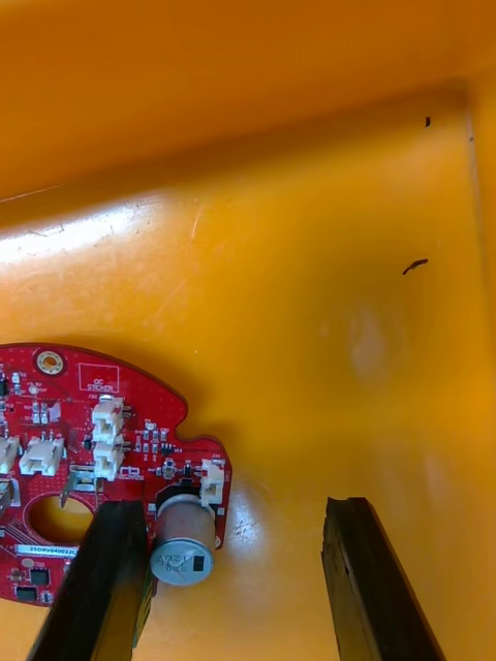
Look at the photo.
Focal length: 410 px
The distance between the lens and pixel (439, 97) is 10 cm.
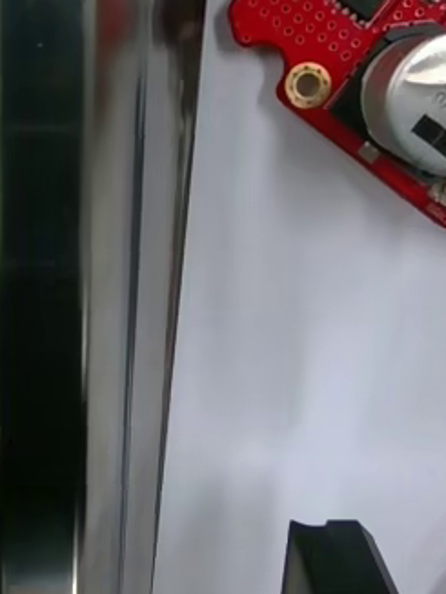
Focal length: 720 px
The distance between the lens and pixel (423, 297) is 12 cm.
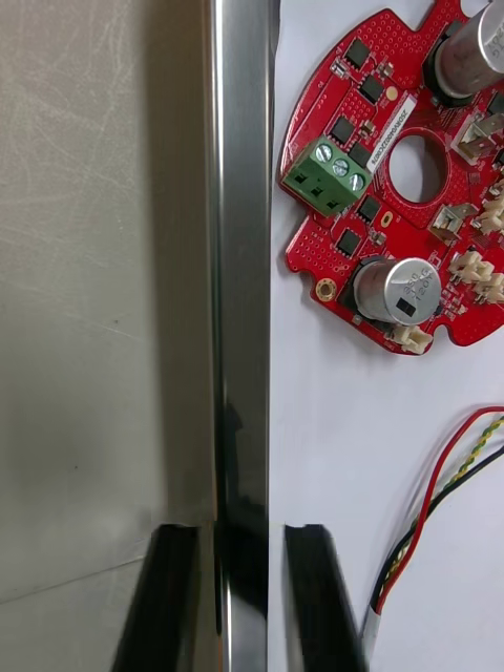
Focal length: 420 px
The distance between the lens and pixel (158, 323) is 10 cm.
